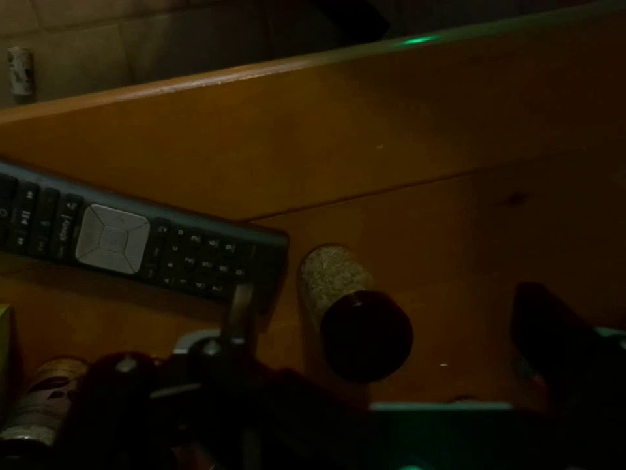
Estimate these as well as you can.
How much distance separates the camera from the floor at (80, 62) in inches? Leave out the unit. 41.5
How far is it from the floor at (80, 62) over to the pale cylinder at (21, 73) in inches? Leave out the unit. 4.8
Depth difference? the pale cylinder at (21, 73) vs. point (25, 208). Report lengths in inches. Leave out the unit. 30.2
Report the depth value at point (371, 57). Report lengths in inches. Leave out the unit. 11.1
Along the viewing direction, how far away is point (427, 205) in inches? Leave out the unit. 12.4
